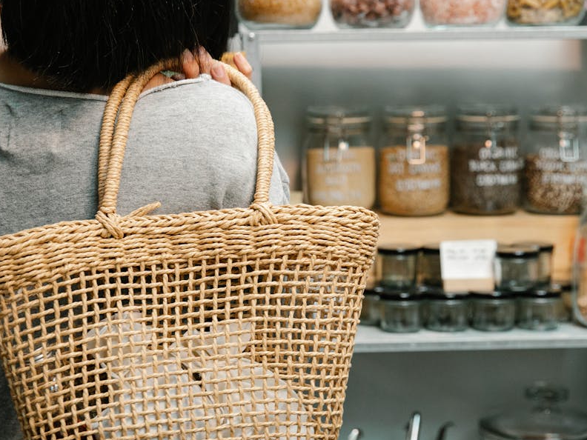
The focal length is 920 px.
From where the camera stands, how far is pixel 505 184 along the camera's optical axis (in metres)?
1.63

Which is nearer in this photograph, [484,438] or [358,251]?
[358,251]

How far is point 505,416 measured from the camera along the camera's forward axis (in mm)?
1722

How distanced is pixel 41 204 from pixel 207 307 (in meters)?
0.18

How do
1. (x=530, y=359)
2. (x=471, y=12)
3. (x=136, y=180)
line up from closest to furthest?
(x=136, y=180) < (x=471, y=12) < (x=530, y=359)

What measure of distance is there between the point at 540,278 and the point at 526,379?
1.23ft

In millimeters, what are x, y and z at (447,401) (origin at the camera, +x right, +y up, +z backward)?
(318, -374, -1895)

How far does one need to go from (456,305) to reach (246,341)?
854mm

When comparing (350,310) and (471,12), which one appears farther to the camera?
(471,12)

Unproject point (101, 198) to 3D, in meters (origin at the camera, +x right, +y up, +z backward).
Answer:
(-0.16, 0.02, -0.76)

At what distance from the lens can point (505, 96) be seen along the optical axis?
182 cm

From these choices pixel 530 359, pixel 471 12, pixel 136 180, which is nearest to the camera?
pixel 136 180

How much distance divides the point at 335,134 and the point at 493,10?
0.34m

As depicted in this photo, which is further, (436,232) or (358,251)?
(436,232)

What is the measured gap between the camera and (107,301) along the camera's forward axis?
0.75m

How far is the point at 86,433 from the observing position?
2.46 feet

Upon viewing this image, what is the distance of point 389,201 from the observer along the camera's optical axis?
63.8 inches

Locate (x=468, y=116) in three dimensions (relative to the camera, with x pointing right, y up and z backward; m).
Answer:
(0.31, 0.18, -1.64)

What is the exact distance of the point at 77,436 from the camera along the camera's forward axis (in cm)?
75

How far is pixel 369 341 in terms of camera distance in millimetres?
1514

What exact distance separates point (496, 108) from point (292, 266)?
3.14ft

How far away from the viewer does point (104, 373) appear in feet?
2.55

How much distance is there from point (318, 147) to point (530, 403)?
72cm
